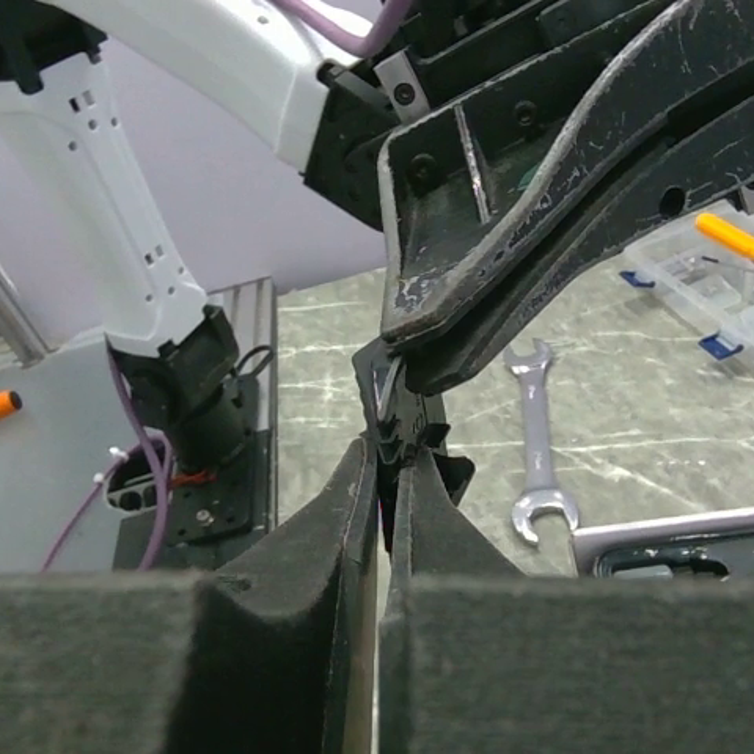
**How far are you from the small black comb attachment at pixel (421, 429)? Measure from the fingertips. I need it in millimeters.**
12 millimeters

